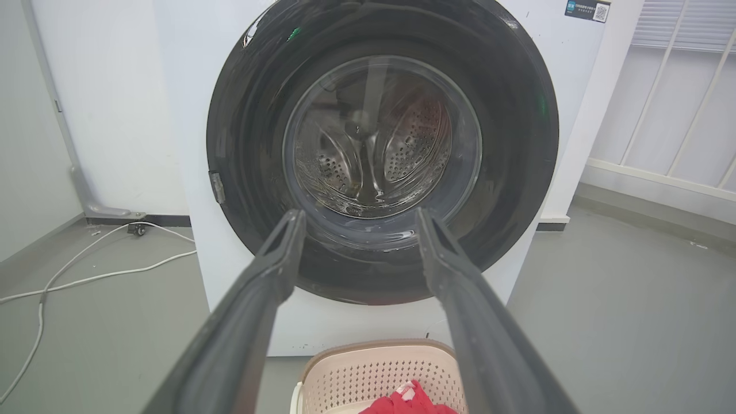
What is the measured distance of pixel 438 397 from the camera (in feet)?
1.781

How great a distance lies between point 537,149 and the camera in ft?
1.303

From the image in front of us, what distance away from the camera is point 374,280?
0.496 meters

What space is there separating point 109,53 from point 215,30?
2.654ft

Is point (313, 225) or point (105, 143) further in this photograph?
point (105, 143)

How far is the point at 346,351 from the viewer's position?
1.715 ft

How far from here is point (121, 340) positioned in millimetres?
670

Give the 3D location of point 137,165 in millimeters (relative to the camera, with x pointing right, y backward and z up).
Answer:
(-822, -1003, 125)

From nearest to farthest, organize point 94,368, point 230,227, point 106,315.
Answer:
point 230,227
point 94,368
point 106,315

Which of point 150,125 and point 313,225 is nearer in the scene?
point 313,225

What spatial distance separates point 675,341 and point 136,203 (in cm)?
183.7

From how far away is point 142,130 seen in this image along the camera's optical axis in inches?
37.44

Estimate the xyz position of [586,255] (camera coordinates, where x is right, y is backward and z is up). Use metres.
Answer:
(0.901, -1.129, -0.225)

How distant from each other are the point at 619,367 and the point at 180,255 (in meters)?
1.336

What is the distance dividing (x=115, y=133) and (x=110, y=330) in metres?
0.652

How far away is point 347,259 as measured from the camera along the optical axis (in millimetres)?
489

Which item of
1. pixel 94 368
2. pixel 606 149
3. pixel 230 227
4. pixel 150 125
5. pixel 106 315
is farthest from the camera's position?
pixel 606 149

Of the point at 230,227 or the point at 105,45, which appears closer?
the point at 230,227

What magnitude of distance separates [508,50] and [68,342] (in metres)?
1.087

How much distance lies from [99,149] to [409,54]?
3.816 ft

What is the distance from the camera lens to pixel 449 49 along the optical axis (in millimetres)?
352

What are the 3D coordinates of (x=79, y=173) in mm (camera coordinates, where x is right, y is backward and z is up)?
(-1043, -992, 98)

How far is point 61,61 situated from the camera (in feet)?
2.737
